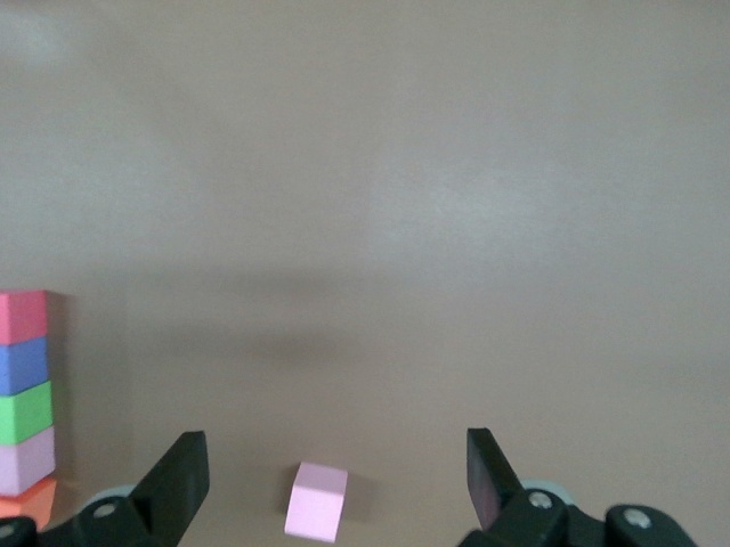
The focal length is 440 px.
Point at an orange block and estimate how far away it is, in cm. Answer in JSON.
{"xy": [34, 504], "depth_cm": 56.9}
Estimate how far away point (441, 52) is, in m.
0.523
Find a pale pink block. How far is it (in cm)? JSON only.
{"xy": [317, 492], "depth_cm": 52.0}
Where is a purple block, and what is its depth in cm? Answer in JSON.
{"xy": [24, 369], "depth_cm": 54.6}
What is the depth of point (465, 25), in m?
0.518
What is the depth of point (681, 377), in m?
0.550
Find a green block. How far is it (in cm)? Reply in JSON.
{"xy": [26, 415], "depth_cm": 54.8}
